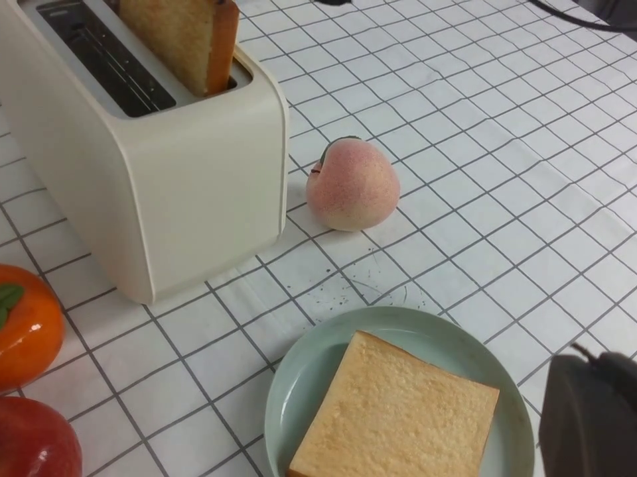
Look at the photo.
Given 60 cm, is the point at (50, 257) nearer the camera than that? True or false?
True.
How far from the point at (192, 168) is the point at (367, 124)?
Approx. 33.2 cm.
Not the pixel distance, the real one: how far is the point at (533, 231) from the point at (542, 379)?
Approx. 16.8 cm.
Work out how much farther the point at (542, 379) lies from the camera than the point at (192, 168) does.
Approx. 10.7 cm.
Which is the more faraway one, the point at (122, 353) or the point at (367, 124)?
The point at (367, 124).
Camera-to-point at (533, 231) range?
Approx. 58.3 cm.
